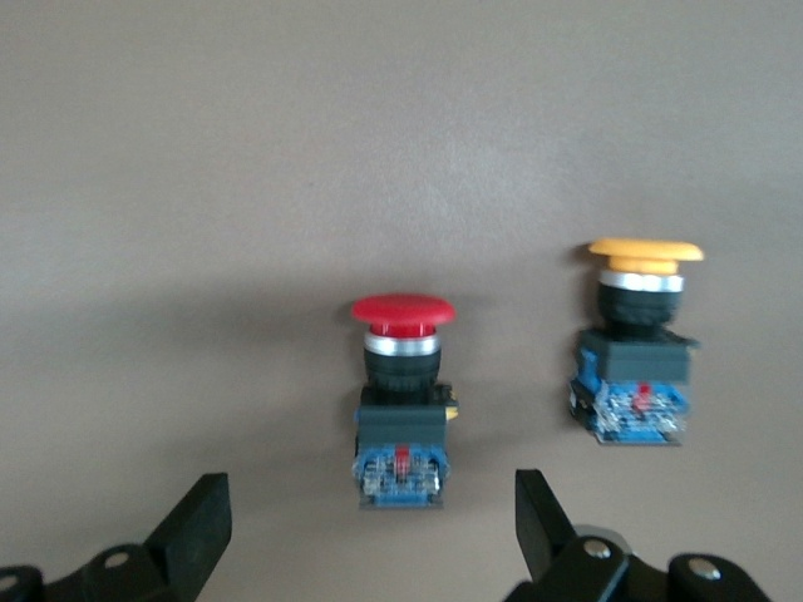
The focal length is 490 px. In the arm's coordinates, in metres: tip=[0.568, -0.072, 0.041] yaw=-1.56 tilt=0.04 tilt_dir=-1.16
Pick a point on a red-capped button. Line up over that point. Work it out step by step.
Red-capped button: at (402, 390)
Where the gripper would land: (373, 460)
Gap right in the picture ≈ 0.011 m
Gap up in the picture ≈ 0.026 m
Picture right, in the arm's axes = (cos(yaw), sin(yaw)) = (cos(-1.56), sin(-1.56)) = (0.011, -1.000)
Picture up, in the arm's axes = (-sin(yaw), cos(yaw)) = (1.000, 0.011)
Move = gap right · picture right + gap up · picture up = 0.011 · (0.011, -1.000) + 0.026 · (1.000, 0.011) = (0.026, -0.011) m
New position = tip + move = (0.568, -0.072) + (0.026, -0.011) = (0.594, -0.083) m
Distance to move = √(0.026² + (-0.011)²) = 0.028 m
Lined up to begin with (within 0.02 m)? 0.028 ≥ 0.02, so no
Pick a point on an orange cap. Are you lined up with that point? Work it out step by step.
Orange cap: at (645, 251)
Where the gripper would land: (373, 460)
Gap right in the picture ≈ 0.100 m
Gap up in the picture ≈ 0.076 m
Picture right, in the arm's axes = (cos(yaw), sin(yaw)) = (cos(-1.56), sin(-1.56)) = (0.011, -1.000)
Picture up, in the arm's axes = (-sin(yaw), cos(yaw)) = (1.000, 0.011)
Move = gap right · picture right + gap up · picture up = 0.100 · (0.011, -1.000) + 0.076 · (1.000, 0.011) = (0.077, -0.099) m
New position = tip + move = (0.568, -0.072) + (0.077, -0.099) = (0.645, -0.171) m
Distance to move = √(0.077² + (-0.099)²) = 0.125 m
Lined up (within 0.02 m)? 0.125 ≥ 0.02, so no
